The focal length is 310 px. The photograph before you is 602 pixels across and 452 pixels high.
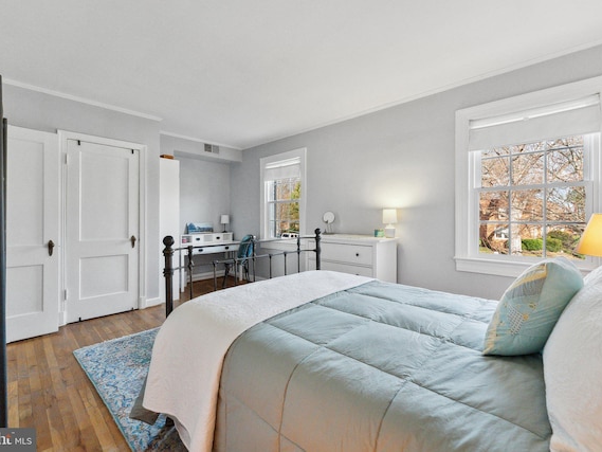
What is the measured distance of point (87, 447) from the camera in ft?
5.21

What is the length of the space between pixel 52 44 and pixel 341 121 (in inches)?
118

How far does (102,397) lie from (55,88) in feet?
9.75

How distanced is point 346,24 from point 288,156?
2759mm

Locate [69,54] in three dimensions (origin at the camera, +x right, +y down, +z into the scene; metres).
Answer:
(-1.86, -1.38, 2.46)

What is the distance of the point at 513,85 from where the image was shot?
2710 millimetres

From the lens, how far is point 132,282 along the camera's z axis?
150 inches

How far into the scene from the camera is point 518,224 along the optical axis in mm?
2852

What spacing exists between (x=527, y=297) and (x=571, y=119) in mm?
2340

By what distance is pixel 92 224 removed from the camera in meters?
3.47

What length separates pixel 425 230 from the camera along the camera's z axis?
3306mm

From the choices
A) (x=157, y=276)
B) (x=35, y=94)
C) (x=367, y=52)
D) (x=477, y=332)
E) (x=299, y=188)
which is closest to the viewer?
(x=477, y=332)

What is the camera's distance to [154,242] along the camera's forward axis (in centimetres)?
398

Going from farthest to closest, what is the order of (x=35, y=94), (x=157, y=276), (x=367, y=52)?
(x=157, y=276) > (x=35, y=94) > (x=367, y=52)

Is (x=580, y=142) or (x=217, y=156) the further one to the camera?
(x=217, y=156)

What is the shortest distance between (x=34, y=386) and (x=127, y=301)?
168cm

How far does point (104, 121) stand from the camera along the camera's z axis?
354cm

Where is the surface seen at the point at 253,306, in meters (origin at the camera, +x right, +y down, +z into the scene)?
(-0.24, 0.40, 1.53)

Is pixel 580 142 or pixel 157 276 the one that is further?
pixel 157 276

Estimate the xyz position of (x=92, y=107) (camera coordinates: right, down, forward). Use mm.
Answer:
(-2356, -1339, 3460)

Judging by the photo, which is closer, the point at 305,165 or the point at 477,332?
the point at 477,332

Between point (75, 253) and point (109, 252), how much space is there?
0.33m

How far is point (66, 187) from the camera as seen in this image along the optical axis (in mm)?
3268
